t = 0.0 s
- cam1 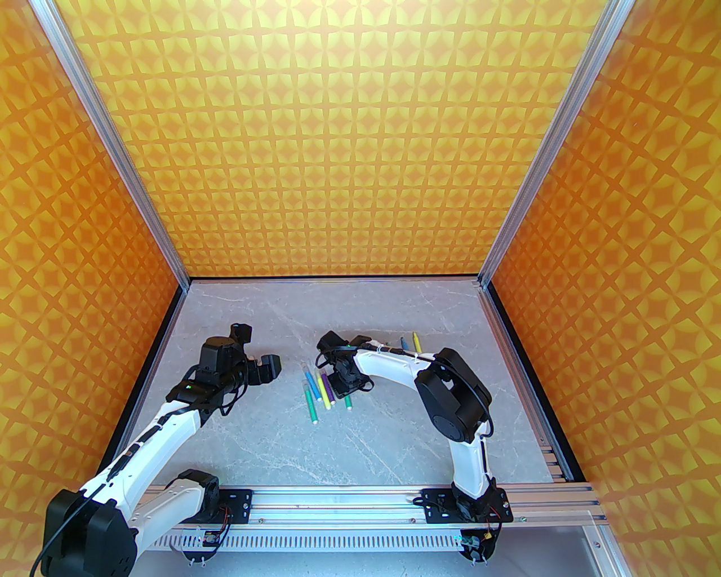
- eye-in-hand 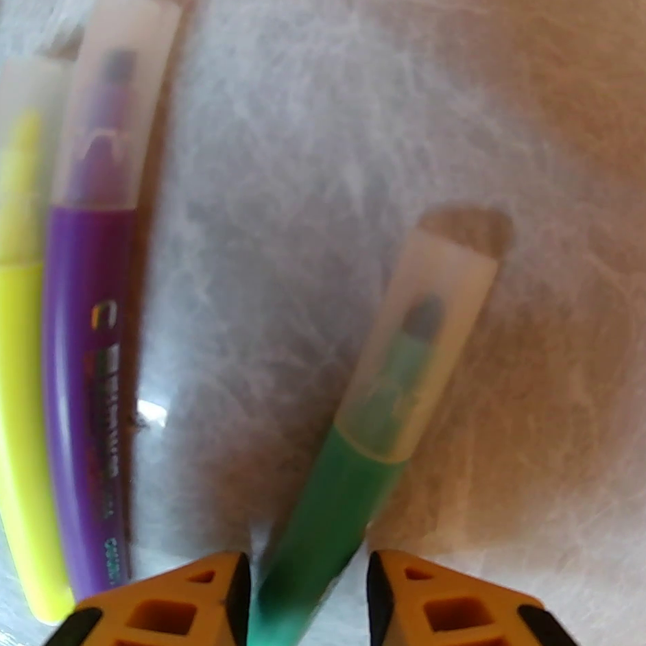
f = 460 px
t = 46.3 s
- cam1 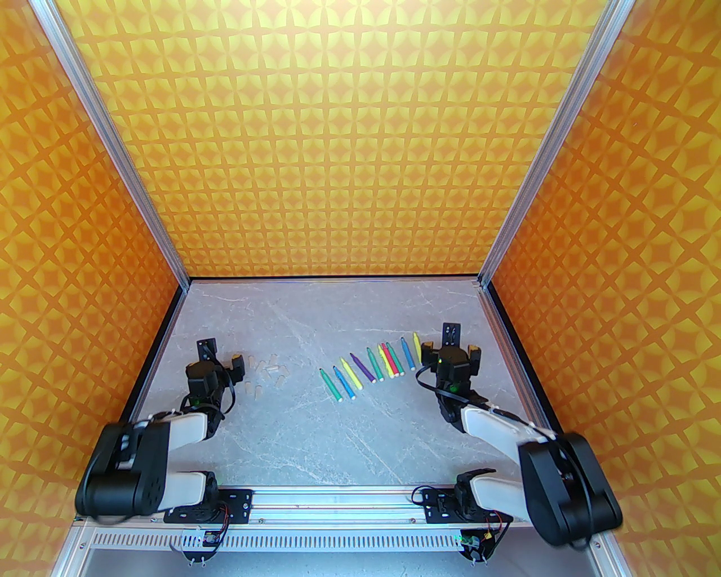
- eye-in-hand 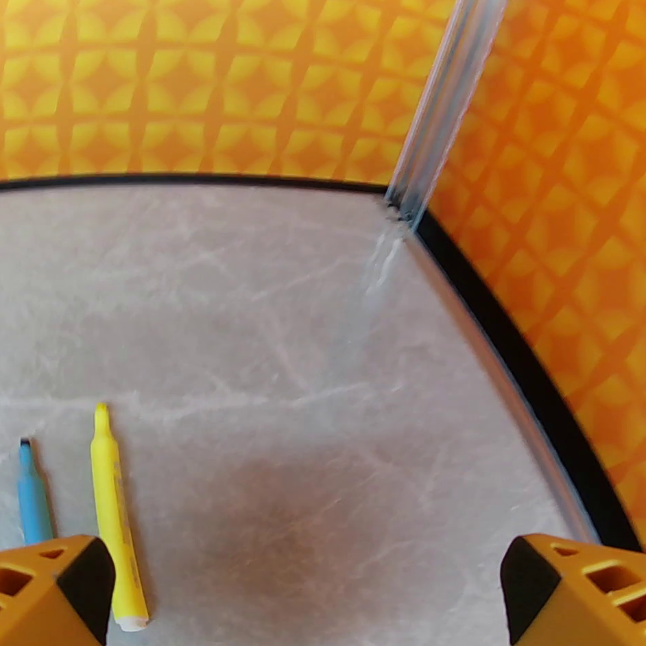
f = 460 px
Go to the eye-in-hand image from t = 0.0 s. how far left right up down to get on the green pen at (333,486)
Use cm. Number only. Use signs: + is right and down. [0.5, -2.2]
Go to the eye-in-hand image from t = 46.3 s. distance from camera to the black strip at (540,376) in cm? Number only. 35.3
